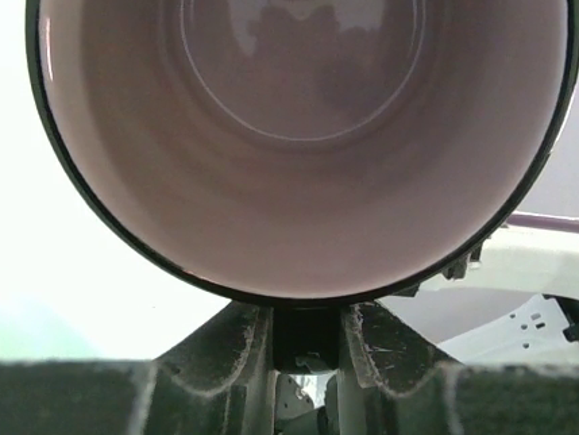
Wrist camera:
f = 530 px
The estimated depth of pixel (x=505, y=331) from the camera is 0.482 metres.
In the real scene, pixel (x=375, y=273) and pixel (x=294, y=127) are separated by 0.055 metres, point to point.
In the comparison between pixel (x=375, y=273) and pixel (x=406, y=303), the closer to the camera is pixel (x=375, y=273).
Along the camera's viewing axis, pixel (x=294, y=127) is 0.150 metres out.
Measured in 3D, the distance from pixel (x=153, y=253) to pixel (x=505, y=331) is 0.450 metres.
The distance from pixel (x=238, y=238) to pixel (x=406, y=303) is 0.776 metres.
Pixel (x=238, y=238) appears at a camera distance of 0.122 metres.
